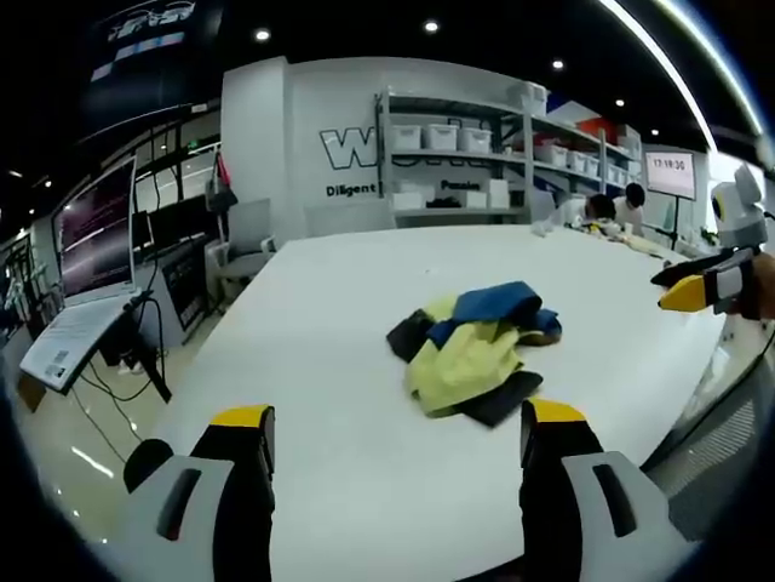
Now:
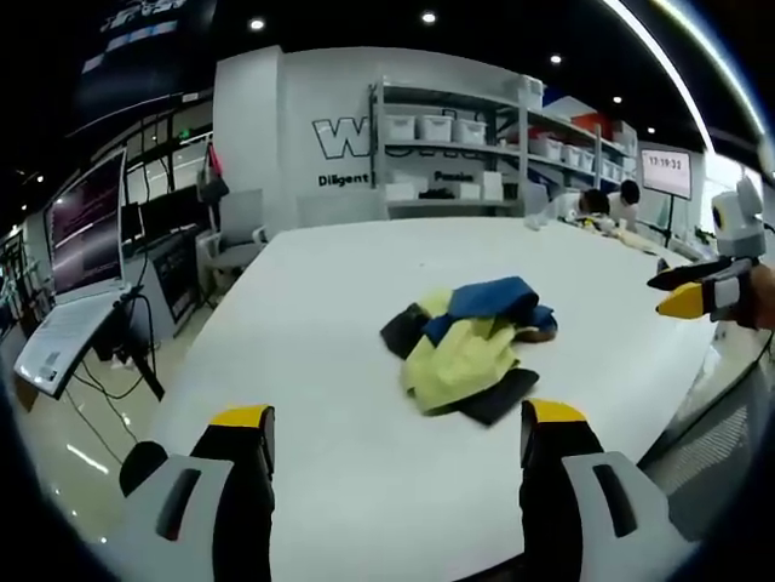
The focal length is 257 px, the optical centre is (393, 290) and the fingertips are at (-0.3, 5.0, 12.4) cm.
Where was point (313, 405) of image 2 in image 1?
[316, 408]
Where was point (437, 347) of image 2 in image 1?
[441, 350]
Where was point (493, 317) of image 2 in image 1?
[497, 320]
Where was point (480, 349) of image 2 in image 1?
[483, 352]
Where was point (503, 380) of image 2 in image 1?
[506, 382]
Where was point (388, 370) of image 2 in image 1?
[392, 373]
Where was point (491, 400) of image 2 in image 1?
[495, 403]
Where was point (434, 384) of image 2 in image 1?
[437, 385]
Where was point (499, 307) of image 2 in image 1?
[503, 311]
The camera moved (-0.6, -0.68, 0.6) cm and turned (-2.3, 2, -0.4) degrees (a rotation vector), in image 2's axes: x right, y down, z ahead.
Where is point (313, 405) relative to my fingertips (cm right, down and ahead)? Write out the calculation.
Match in image 1: (316, 408)
Lens distortion: too large to triangulate
Depth by eye: about 25.9 cm
Right of the camera: about -9.0 cm
Down from the camera: about 13.0 cm
From the fingertips = (right, down, depth) - fingertips = (-9.0, 13.0, 25.9) - (-0.3, 5.0, 12.4) = (-8.7, 8.0, 13.5) cm
Between the fingers? no
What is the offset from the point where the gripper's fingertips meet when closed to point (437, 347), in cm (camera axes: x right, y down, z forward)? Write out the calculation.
Match in image 1: (441, 350)
Lens distortion: small
Without the rotation = (441, 350) rotated by (2.3, -2, 0.4) degrees = (431, 339)
Parallax in y = 339 - 347 = -8 px, too small to triangulate
Depth by eye: about 29.8 cm
Right of the camera: about 5.3 cm
Down from the camera: about 6.8 cm
From the fingertips = (right, down, depth) - fingertips = (5.3, 6.8, 29.8) - (-0.3, 5.0, 12.4) = (5.6, 1.8, 17.4) cm
Between the fingers? no
